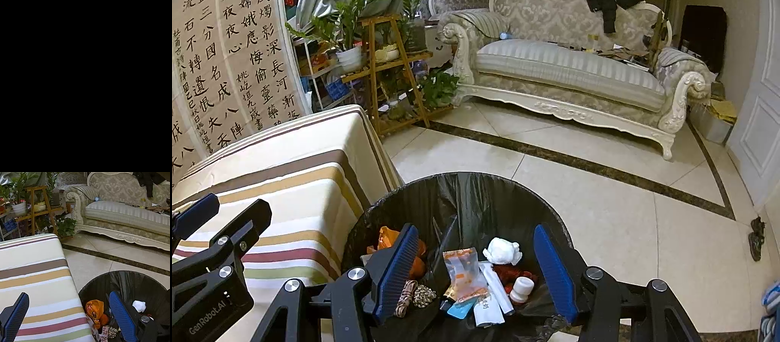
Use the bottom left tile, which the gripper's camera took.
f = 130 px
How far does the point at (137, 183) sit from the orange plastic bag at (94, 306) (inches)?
78.7

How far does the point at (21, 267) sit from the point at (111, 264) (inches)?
42.7

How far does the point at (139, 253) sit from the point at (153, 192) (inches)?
41.2

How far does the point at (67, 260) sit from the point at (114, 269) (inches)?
19.4

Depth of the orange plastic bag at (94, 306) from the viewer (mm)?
283

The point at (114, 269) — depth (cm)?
120.7

